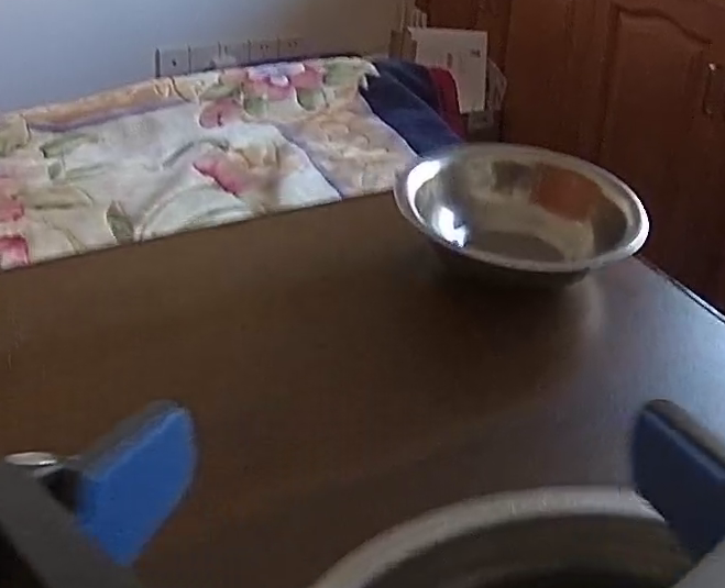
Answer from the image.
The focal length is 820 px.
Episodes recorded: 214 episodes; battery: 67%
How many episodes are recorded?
214 episodes have been recorded.
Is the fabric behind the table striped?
No, it's floral.
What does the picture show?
A gripper with blue fingertips is over a dark brown table with a shiny metal bowl on it, with floral fabric and wooden cabinet doors behind.
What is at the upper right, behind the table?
It is a reddish-brown wooden cabinet or wardrobe.
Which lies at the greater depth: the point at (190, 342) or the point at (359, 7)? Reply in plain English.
When the point at (190, 342) and the point at (359, 7) are compared by camera distance, the farther is the point at (359, 7).
